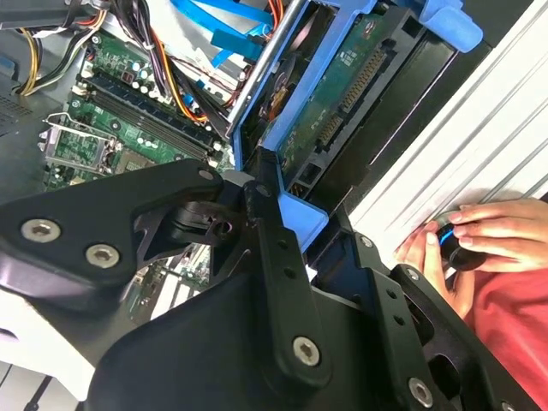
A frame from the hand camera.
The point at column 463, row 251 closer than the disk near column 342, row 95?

no

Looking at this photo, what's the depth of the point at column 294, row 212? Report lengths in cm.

12.5

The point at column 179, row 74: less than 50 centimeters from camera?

yes

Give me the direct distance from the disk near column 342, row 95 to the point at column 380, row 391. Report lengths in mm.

98

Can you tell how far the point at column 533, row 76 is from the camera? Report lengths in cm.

35.4

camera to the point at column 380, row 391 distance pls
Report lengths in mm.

69

